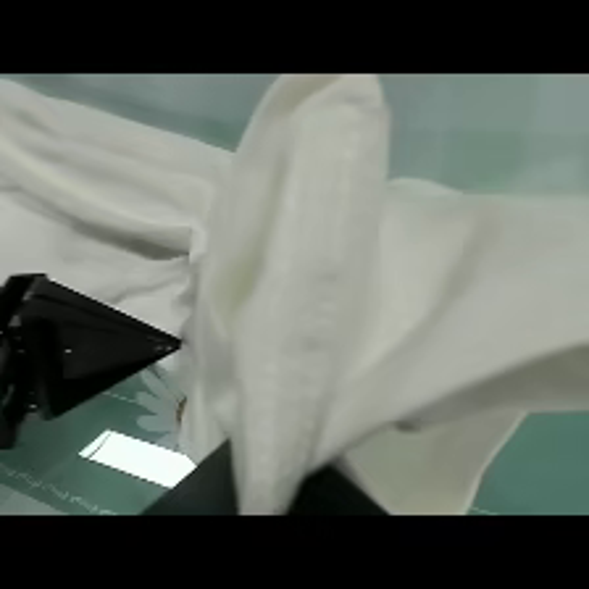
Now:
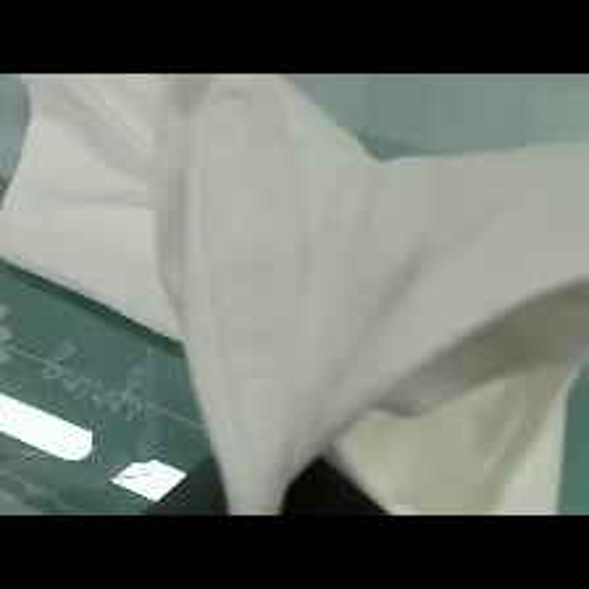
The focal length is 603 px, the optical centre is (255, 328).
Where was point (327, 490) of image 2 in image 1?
on the gripper
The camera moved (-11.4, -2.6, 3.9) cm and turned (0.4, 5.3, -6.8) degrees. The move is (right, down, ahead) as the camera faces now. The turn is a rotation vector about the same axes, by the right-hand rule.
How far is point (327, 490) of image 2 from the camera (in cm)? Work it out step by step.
In image 1: it moves with the camera, so can't triangulate
Estimated depth ≈ 14.4 cm
